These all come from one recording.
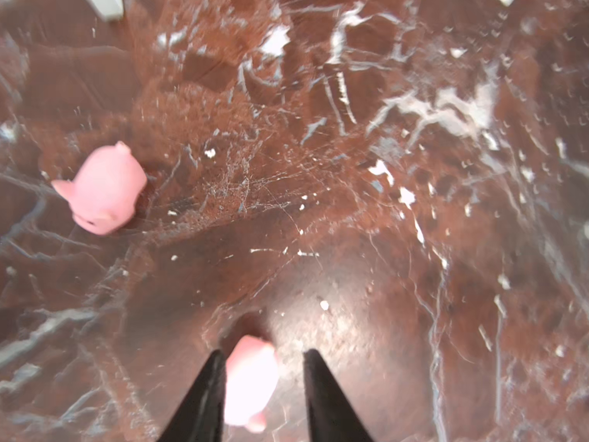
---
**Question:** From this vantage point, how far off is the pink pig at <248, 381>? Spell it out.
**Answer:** Thirteen centimetres

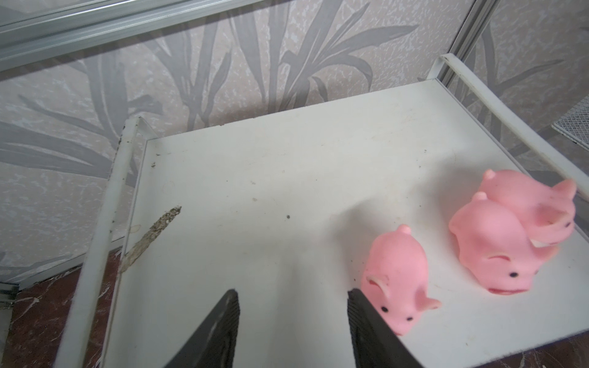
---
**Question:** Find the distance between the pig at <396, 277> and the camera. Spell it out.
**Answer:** Ten centimetres

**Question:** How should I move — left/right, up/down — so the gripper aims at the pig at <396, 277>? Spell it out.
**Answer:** Right by five centimetres and up by one centimetre

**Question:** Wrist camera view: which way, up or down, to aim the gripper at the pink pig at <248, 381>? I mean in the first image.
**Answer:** Down

